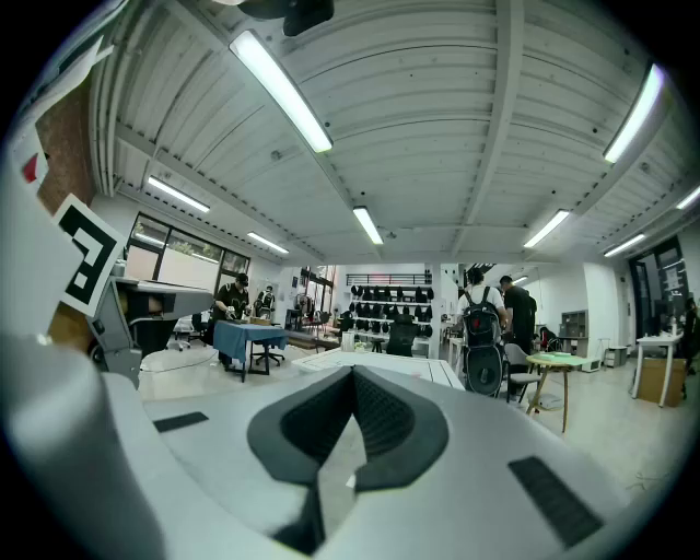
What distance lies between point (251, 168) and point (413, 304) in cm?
396.1

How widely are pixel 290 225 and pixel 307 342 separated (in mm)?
3282

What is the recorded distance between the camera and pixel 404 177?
1956 mm

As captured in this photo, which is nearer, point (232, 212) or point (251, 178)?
point (251, 178)

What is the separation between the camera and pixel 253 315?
2.56 meters

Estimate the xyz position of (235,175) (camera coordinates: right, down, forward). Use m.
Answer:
(-1.822, -1.690, 1.956)

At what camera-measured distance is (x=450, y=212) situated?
2.51 metres

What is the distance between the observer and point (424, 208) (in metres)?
2.52

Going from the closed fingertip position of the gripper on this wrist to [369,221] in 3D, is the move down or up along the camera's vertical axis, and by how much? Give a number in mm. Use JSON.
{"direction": "up", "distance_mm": 1049}

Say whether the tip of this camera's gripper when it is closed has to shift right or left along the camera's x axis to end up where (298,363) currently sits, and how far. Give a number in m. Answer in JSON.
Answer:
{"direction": "left", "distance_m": 0.276}

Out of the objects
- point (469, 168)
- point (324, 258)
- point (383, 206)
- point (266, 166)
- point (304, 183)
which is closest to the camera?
point (469, 168)

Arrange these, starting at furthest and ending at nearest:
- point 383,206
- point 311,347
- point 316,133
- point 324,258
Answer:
point 324,258
point 311,347
point 383,206
point 316,133

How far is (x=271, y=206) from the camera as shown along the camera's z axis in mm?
2794

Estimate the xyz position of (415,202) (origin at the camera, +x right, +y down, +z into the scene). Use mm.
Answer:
(1005, -1331, 2434)

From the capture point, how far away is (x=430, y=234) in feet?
11.09

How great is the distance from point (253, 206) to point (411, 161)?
290.9cm

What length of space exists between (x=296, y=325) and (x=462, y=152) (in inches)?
264.48

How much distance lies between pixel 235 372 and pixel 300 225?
311.3 centimetres

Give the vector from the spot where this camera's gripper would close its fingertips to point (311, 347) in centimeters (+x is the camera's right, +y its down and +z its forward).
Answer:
(-116.0, 168.6, 421.6)

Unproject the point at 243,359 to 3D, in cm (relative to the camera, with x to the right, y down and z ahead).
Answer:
(-133.0, 90.5, 167.7)

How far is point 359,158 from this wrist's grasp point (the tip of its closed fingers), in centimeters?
228.9

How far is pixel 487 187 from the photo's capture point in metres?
1.56

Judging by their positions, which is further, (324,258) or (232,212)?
(324,258)

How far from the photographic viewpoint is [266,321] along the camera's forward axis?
2404 mm

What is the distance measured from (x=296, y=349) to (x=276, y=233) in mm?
2967

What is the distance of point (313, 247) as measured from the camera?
4774 millimetres

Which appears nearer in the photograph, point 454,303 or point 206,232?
point 206,232
